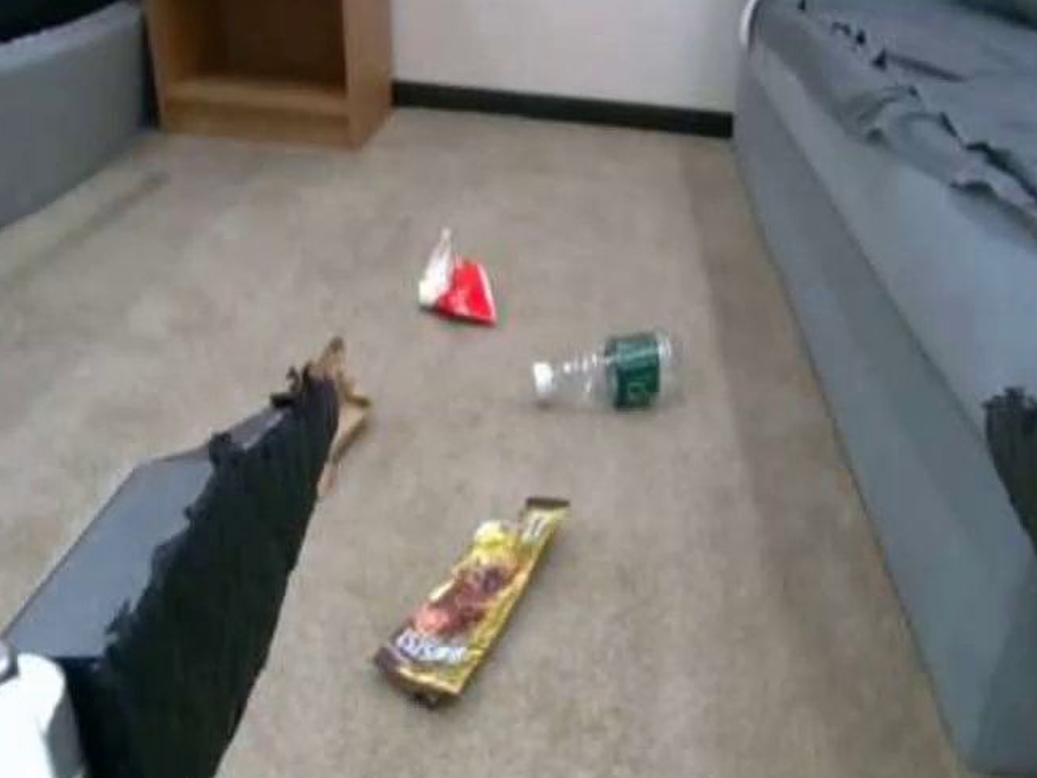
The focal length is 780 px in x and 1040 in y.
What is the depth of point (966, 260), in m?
0.570
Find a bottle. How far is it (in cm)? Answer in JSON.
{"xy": [626, 375], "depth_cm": 90.8}
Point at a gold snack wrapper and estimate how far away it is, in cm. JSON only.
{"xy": [441, 646], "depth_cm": 62.3}
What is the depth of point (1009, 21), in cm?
125.9
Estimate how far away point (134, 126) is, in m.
1.476
